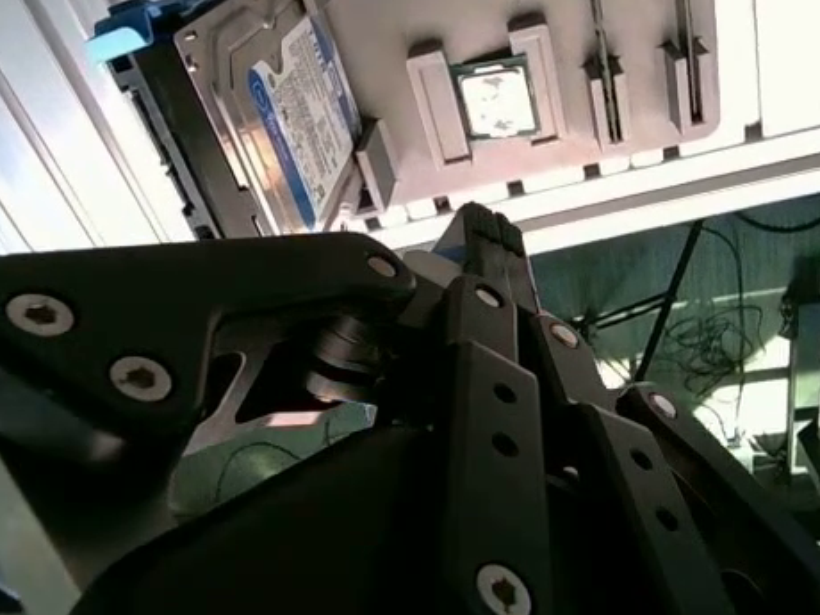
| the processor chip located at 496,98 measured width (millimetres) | 33 |
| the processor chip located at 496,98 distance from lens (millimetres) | 328 |
